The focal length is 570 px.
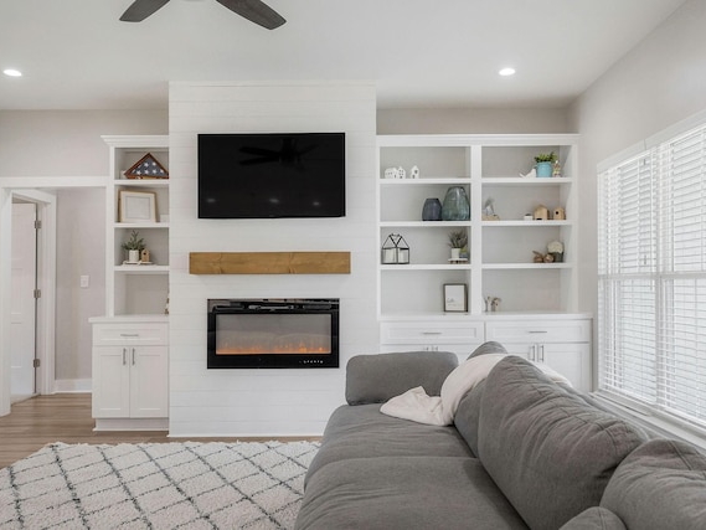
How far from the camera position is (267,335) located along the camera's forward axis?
442cm

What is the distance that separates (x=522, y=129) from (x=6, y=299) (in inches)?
194

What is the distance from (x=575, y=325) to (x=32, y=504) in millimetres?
3782

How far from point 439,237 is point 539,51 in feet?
5.99

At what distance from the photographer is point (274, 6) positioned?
3216mm

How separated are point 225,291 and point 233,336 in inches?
14.3

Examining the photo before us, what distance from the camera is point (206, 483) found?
3.27 meters

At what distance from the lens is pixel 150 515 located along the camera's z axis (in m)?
2.85

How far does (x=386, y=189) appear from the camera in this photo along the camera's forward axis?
5.11 metres

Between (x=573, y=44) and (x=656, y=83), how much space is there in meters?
0.61

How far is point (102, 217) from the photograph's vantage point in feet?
20.3

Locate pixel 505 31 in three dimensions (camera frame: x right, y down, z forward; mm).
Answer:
(956, -1462, 3518)

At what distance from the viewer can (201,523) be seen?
2740 millimetres

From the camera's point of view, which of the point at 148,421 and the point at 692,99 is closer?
the point at 692,99

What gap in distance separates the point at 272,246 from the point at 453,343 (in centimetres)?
161

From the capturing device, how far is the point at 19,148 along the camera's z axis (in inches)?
205

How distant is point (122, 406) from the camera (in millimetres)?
4580

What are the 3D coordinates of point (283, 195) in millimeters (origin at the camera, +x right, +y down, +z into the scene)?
(-532, -534, 4356)

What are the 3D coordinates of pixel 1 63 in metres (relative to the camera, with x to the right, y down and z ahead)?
(-2.50, -1.43, 4.11)

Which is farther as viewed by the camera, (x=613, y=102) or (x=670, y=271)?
(x=613, y=102)
